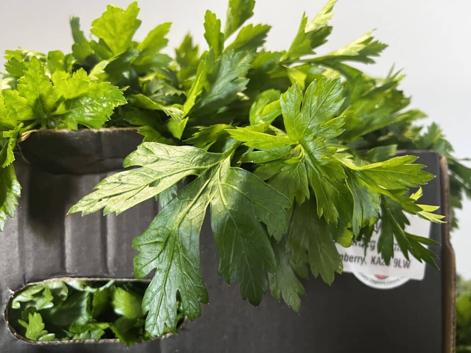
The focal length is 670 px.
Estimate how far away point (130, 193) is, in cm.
29.0
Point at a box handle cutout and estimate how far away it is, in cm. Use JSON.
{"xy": [81, 310], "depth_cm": 34.4}
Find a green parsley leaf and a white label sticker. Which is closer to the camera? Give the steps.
Green parsley leaf: pixel (314, 242), depth ≈ 31.4 cm
White label sticker: pixel (376, 263), depth ≈ 37.5 cm
Depths: 31.4 < 37.5
Closer: green parsley leaf
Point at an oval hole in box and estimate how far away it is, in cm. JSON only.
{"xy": [75, 289], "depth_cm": 34.9}
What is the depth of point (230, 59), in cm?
32.7
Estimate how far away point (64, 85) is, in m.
0.32
